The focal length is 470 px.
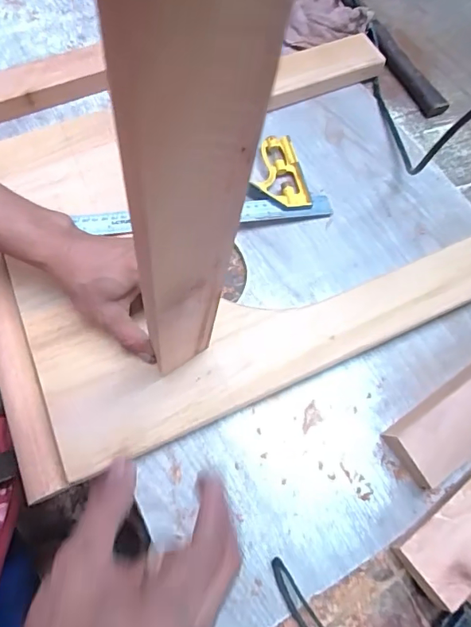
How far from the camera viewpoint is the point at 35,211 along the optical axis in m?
0.390

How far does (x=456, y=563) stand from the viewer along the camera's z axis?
42.8 cm

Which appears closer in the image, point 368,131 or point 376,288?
point 376,288

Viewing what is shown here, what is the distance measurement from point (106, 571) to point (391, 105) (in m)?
0.609

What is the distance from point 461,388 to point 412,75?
1.359 feet

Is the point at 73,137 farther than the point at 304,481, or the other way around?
the point at 73,137

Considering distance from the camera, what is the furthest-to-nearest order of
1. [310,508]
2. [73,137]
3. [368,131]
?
[368,131], [73,137], [310,508]

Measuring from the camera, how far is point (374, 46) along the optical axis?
600mm

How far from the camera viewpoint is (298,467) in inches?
18.20

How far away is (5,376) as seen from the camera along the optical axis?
1.398 feet

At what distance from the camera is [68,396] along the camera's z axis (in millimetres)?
423

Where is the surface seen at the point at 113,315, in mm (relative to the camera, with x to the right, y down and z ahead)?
(-108, -1, 408)

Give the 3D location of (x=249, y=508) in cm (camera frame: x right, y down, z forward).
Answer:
(1.0, 16.6, 44.6)

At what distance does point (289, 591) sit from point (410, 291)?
0.286 meters

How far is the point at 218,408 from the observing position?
17.25 inches

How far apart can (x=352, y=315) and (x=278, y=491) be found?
0.174 meters

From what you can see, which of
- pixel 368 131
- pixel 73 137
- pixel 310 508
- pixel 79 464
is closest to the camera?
pixel 79 464

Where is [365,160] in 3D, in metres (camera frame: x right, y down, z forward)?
(0.160, -0.191, 0.576)

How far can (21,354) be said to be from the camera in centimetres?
43.3

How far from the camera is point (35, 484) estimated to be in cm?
39.6

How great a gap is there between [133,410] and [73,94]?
401mm

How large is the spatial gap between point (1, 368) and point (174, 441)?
0.566 ft

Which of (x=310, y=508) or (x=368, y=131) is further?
(x=368, y=131)
